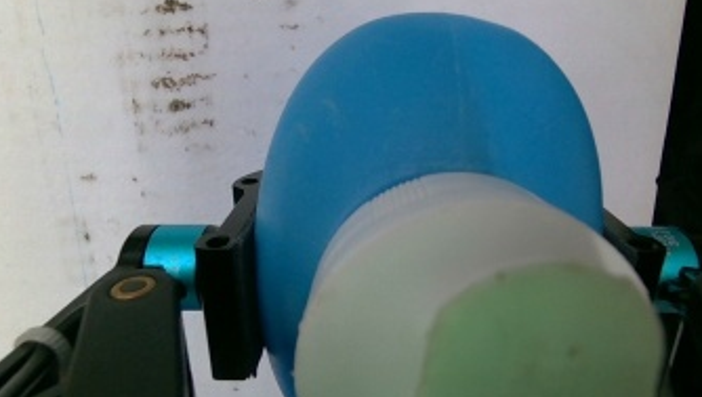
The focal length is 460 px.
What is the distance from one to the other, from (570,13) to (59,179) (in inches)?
10.33

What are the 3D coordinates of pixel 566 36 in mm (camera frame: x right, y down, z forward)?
(102, -77, 210)

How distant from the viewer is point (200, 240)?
0.086m

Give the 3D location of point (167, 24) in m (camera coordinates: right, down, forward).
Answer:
(-0.085, -0.081, 0.214)

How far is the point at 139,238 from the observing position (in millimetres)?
90

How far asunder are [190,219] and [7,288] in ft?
0.356

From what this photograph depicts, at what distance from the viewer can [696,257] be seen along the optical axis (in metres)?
0.086

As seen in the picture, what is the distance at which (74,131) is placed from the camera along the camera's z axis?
22.8 cm

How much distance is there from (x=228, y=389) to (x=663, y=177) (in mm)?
299

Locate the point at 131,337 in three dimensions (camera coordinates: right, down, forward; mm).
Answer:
(-31, 19, 65)

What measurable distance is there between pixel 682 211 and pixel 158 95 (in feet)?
1.025

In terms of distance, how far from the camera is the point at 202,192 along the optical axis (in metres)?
0.233

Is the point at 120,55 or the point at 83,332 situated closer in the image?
the point at 83,332

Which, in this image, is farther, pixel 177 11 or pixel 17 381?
pixel 177 11

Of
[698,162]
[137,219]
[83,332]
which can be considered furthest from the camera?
[698,162]

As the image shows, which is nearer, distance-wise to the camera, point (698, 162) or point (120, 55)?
point (120, 55)

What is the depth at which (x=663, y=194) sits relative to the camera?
0.285 metres

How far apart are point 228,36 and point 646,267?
0.194 m

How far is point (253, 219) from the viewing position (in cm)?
9.3

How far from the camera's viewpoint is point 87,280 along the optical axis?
0.247 m

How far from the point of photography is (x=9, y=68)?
22.1 cm

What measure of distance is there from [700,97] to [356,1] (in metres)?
0.223

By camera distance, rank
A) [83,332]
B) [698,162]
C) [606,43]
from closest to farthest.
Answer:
[83,332] < [606,43] < [698,162]
